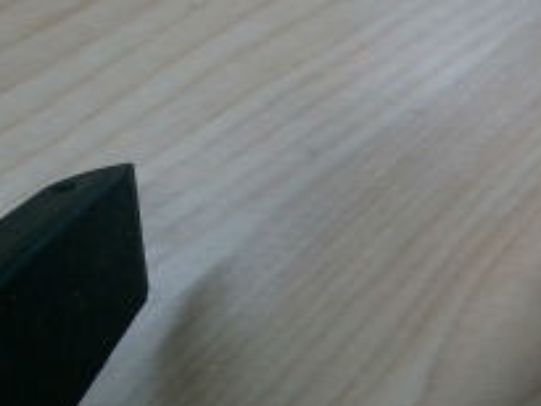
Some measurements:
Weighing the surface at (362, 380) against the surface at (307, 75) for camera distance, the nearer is the surface at (362, 380).
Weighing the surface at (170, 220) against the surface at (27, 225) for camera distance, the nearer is the surface at (27, 225).
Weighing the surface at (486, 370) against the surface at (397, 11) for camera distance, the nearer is the surface at (486, 370).
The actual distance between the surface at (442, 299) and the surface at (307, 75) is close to 0.058 meters.
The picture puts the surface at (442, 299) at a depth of 0.108 meters.
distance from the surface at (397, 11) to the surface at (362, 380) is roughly 0.085 meters
